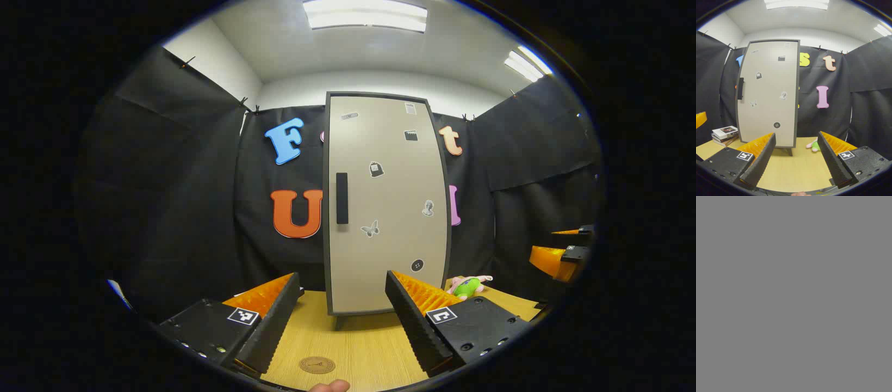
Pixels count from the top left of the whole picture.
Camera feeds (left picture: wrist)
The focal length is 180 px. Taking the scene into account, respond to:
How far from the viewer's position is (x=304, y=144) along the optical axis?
3.408 feet

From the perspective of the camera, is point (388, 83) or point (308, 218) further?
point (388, 83)

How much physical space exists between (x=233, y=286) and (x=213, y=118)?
45.81 inches

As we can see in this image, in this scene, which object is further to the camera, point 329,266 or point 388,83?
point 388,83

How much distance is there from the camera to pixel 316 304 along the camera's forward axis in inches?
26.20

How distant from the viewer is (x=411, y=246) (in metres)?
0.47

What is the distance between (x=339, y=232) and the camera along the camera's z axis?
0.47m

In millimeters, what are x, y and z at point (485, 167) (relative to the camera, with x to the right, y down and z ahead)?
(984, -244, 931)

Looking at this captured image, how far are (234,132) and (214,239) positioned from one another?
79.3 centimetres

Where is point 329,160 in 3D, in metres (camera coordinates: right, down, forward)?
(-0.048, -0.124, 0.498)

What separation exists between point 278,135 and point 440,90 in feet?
5.88

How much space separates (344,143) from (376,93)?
1.019ft

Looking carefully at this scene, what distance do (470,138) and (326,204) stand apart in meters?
1.31

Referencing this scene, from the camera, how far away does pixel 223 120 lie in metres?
0.81

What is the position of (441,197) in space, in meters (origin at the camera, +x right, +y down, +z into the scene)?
(0.301, -0.001, 0.494)

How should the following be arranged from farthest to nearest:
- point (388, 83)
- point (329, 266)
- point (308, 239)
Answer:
point (388, 83) > point (308, 239) > point (329, 266)

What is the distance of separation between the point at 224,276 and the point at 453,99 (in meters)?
2.62

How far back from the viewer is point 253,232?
886 millimetres

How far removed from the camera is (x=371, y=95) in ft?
1.84

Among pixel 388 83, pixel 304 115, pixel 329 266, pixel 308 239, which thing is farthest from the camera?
pixel 388 83

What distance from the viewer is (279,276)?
857 mm

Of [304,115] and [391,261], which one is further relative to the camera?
[304,115]

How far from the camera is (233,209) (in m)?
0.90
